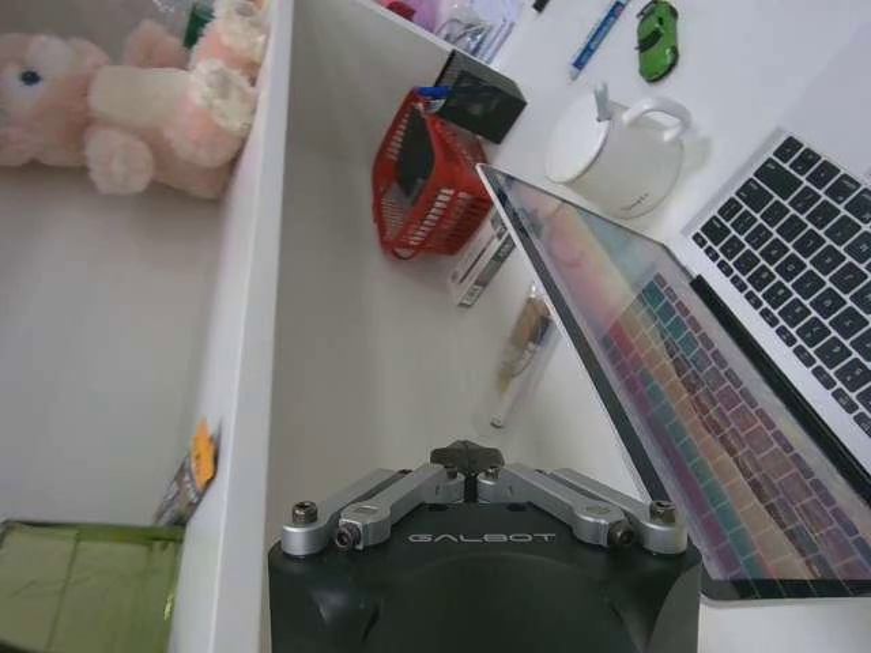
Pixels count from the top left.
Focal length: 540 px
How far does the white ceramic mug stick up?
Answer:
about 10 cm
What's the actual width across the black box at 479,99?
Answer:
about 9 cm
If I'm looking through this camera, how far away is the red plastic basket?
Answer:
about 73 cm
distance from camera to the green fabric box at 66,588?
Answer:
about 28 cm
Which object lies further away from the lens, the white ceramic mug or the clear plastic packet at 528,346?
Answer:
the clear plastic packet
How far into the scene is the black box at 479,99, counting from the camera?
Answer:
about 73 cm
